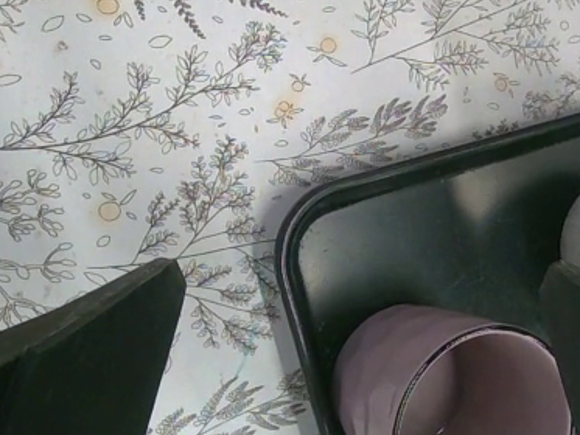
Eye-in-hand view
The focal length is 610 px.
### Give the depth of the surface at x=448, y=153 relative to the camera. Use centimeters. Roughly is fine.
30 cm

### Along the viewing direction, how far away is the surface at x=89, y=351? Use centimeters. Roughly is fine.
11 cm

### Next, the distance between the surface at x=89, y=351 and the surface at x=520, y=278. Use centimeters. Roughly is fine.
29 cm

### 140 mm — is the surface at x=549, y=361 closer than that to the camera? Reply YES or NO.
NO

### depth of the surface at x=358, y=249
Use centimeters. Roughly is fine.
32 cm

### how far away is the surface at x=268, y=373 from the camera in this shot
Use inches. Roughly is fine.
12 in

